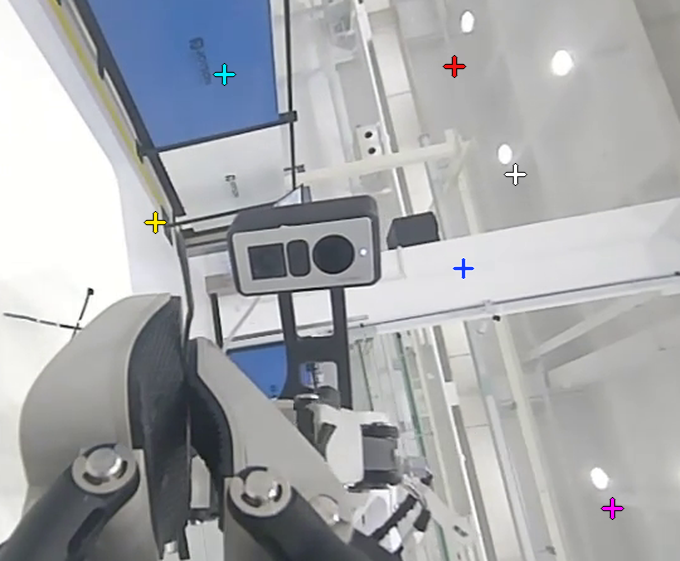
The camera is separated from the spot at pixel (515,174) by 5.15 m.
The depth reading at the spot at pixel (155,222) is 3.58 m.
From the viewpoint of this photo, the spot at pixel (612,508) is 4.53 m away.
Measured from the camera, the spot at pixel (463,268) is 4.03 m away.
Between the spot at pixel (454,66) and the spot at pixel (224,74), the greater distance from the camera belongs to the spot at pixel (454,66).
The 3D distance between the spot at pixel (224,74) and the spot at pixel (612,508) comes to 3.97 m.
